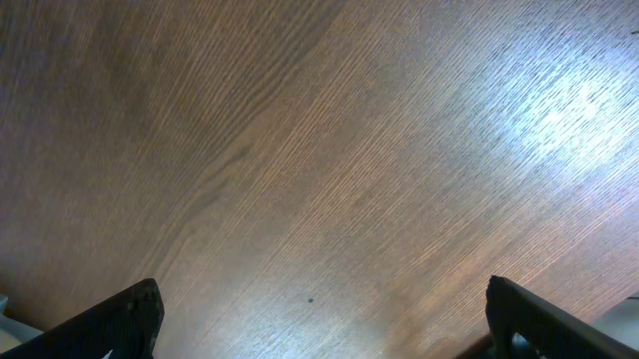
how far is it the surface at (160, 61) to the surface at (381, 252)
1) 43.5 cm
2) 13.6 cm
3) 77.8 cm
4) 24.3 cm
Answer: 4)
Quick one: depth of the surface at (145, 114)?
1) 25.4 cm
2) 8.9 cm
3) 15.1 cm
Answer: 1)
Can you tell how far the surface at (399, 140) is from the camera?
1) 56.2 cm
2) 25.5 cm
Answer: 2)
